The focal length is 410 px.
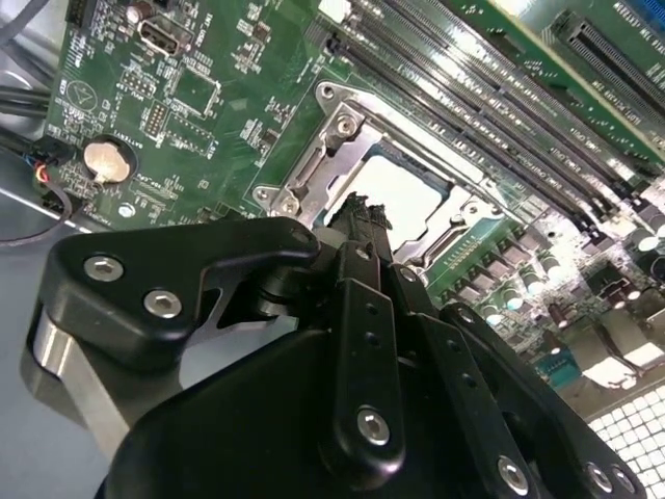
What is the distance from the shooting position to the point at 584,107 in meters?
0.142

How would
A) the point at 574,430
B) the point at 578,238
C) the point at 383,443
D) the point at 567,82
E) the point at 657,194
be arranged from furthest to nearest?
the point at 578,238, the point at 657,194, the point at 567,82, the point at 574,430, the point at 383,443

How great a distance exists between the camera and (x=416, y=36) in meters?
0.148

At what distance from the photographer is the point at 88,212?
205 mm

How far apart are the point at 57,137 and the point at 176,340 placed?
0.163 meters

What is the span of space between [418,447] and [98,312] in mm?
58

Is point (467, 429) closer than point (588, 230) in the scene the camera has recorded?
Yes

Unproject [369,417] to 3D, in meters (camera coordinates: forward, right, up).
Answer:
(0.064, 0.006, -0.026)

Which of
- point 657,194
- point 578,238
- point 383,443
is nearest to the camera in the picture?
point 383,443

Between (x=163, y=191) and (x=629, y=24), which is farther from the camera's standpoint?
(x=163, y=191)

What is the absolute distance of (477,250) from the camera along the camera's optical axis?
0.204 meters

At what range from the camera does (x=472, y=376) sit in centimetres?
8.5

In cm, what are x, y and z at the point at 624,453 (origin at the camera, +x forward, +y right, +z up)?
(20.3, 14.6, -10.2)

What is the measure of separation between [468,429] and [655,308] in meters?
0.194

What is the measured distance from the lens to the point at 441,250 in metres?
0.200

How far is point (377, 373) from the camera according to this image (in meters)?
0.074

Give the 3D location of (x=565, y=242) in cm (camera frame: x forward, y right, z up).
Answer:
(19.9, 11.4, 0.2)

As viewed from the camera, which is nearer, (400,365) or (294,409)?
(294,409)

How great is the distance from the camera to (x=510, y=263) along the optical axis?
0.205 metres

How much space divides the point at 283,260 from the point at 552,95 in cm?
12.7

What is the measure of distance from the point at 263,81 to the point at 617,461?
0.160m

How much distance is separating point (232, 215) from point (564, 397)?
216 millimetres

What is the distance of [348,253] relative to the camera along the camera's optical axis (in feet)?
0.383
